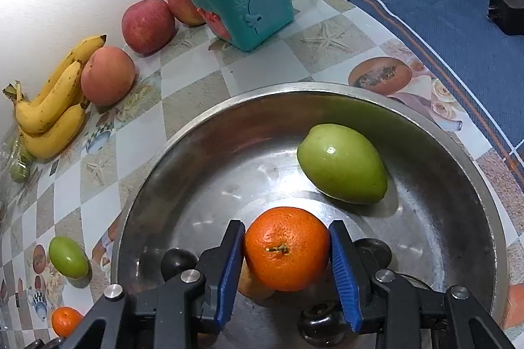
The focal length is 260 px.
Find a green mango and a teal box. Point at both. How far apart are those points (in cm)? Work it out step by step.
Green mango: at (335, 157), depth ~ 12.9 cm
Teal box: at (248, 6), depth ~ 18.8 cm
Gap in the image plane ~ 13.9 cm
Depth gap = 18.8 - 12.9 = 5.9 cm
Total distance = sqrt(gap in the image plane**2 + depth gap**2) = sqrt(13.9**2 + 5.9**2) = 15.1 cm
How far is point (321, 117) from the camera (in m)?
0.16
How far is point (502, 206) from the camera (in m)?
0.12
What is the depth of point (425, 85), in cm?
16.8
